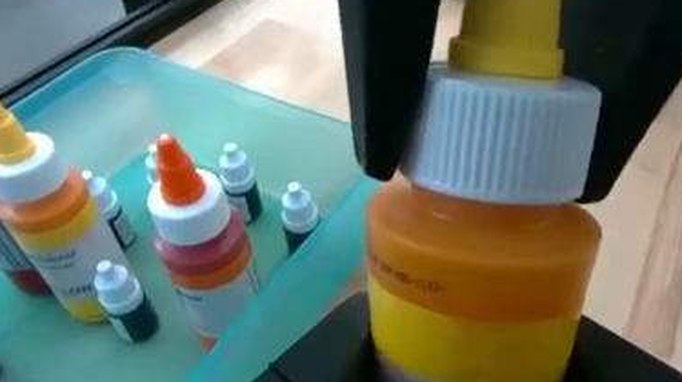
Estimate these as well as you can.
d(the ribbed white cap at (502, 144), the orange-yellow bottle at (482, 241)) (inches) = 0.5
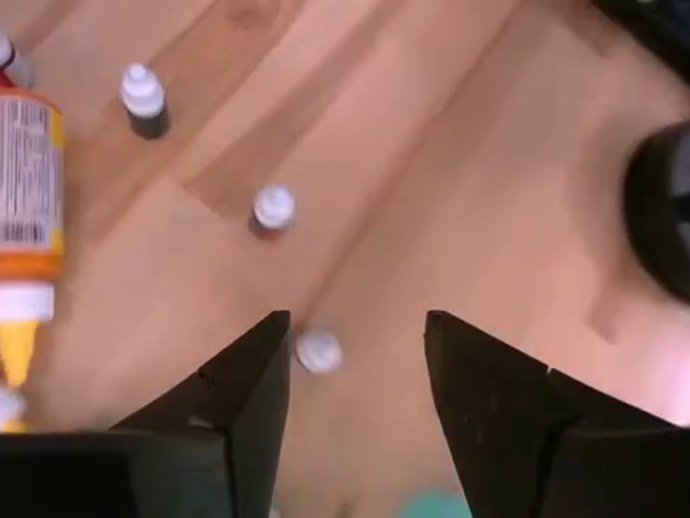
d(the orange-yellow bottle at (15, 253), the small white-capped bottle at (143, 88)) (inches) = 3.3
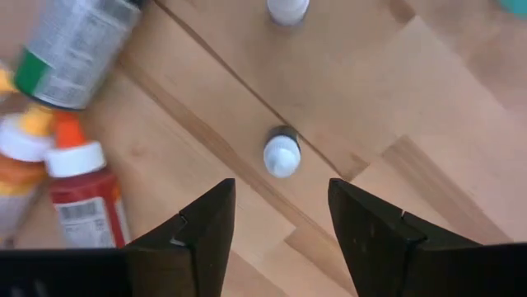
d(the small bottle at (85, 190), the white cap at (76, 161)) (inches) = 0.7
